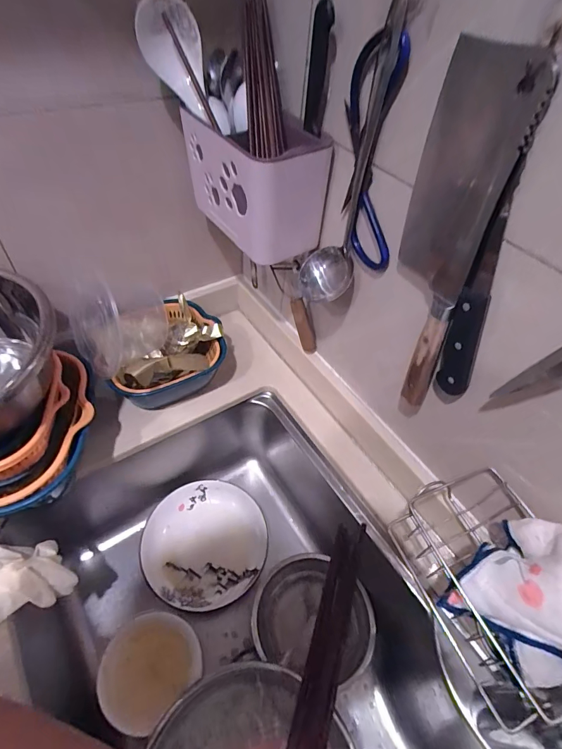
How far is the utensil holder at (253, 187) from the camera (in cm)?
47.8
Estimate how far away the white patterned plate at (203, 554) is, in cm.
65.2
